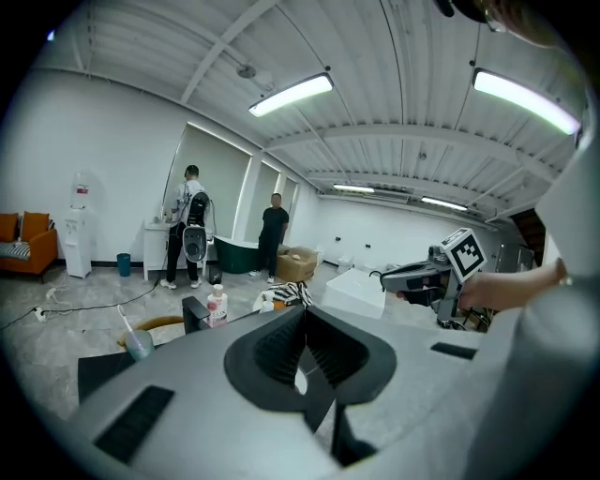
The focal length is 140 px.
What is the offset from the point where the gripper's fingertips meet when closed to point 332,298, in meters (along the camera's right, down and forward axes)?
(0.355, 0.668, 1.481)

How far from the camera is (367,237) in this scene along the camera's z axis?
14.524 feet

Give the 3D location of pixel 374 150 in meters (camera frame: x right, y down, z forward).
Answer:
(1.329, -1.605, 2.190)

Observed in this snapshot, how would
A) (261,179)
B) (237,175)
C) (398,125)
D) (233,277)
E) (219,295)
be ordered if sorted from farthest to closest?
1. (261,179)
2. (237,175)
3. (233,277)
4. (398,125)
5. (219,295)

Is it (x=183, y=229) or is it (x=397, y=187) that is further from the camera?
(x=397, y=187)

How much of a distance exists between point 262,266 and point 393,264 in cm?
385.1

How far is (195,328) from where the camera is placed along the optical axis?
0.289m

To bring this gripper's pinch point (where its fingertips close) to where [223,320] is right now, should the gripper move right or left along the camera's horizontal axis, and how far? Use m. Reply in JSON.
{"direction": "left", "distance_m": 0.262}

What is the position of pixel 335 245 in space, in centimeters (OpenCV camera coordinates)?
(118.8, 25.4, 496.4)

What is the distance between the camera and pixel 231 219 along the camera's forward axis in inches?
115.88

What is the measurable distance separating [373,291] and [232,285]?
6.929 feet

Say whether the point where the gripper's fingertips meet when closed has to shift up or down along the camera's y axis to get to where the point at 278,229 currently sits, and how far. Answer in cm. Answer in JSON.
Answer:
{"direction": "up", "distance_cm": 20.9}

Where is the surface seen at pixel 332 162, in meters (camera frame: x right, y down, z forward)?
(0.737, -1.824, 3.154)

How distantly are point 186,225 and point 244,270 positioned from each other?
1.468 metres

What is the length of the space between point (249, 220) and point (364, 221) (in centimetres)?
354.8

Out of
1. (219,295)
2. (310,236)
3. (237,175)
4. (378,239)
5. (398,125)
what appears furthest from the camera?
(310,236)

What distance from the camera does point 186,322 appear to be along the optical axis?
295 mm

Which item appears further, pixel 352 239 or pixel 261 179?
pixel 352 239

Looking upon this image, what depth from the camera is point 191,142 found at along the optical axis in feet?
5.985

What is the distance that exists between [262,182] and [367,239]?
364.3 centimetres

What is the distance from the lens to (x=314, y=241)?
5367mm

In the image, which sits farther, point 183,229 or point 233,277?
point 233,277

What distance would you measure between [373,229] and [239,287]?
416.6 cm

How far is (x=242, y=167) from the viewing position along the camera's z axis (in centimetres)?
280.7

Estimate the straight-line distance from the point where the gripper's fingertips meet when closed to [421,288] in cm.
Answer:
22.4

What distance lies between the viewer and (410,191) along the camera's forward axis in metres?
3.243

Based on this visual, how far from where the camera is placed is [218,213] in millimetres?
2663
